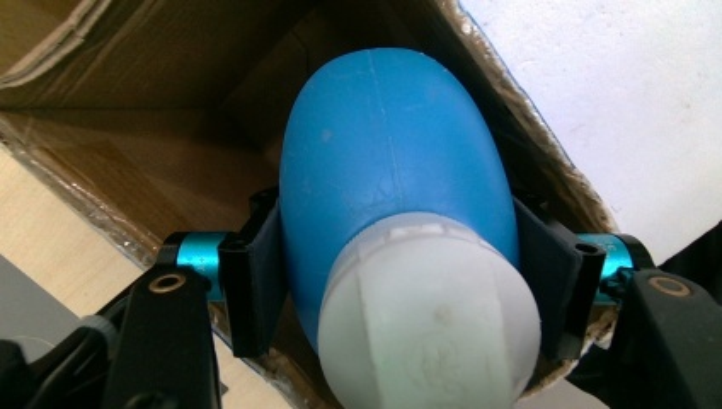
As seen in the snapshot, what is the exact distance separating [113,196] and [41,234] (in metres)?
0.261

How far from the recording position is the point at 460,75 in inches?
4.04

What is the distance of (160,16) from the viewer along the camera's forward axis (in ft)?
0.342

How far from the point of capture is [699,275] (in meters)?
0.295

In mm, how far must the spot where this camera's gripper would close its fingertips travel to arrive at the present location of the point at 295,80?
162

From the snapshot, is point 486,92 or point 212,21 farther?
point 212,21

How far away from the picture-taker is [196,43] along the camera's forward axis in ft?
0.456

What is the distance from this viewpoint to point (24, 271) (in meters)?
0.289

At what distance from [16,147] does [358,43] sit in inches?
7.39

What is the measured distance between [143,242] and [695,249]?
37.5 centimetres

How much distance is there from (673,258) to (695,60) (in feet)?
0.491

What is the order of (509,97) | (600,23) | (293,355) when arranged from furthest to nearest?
(600,23), (293,355), (509,97)

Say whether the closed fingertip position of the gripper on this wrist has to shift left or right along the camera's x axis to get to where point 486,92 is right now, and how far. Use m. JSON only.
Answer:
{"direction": "right", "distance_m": 0.022}

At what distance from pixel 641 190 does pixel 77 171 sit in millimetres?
318

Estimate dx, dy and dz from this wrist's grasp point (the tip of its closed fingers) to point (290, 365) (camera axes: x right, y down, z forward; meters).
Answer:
(-0.030, 0.039, -0.006)

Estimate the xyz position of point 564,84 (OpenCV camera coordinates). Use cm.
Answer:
(13.5, -8.0, 24.3)

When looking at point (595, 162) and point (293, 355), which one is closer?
point (293, 355)

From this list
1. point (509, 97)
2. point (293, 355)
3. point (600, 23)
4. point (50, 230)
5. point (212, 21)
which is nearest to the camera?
point (509, 97)

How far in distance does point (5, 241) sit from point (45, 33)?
0.239m

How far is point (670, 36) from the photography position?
0.238 metres

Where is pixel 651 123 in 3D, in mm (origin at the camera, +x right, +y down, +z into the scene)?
(198, -55, 250)

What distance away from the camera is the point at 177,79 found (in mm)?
151

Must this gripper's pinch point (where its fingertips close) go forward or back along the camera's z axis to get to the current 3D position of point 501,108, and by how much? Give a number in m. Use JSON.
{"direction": "back", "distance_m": 0.022}

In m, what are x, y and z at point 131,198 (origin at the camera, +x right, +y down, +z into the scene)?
(-0.063, -0.002, 0.101)

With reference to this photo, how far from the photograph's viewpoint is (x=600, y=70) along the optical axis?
0.241 metres

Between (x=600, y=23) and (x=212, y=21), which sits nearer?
(x=212, y=21)

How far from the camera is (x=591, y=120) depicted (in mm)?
249
